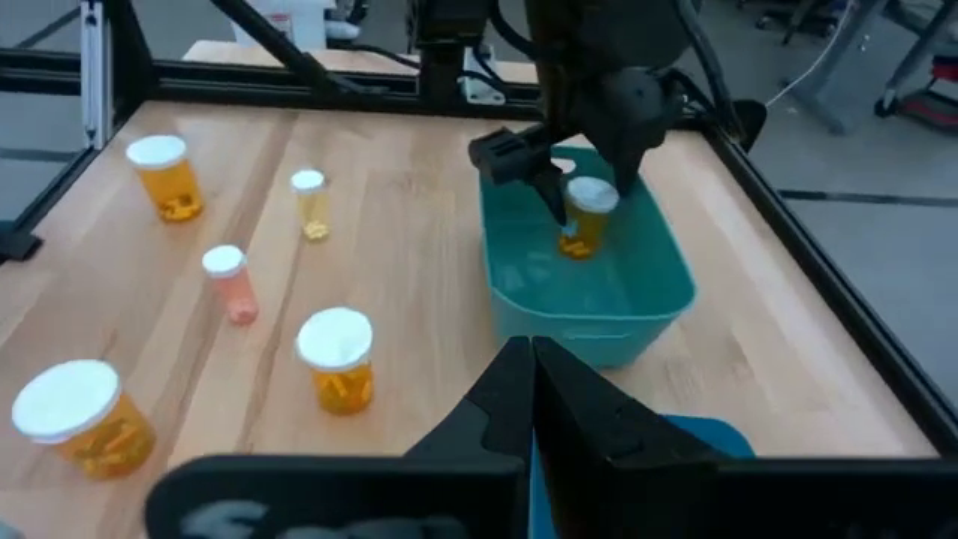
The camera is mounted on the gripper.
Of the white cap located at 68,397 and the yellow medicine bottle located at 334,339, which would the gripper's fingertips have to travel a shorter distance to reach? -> the yellow medicine bottle
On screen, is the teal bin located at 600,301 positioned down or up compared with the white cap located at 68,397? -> up
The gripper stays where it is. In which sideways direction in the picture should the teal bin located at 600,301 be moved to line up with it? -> left
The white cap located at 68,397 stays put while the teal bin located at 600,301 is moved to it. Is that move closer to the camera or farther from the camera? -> closer
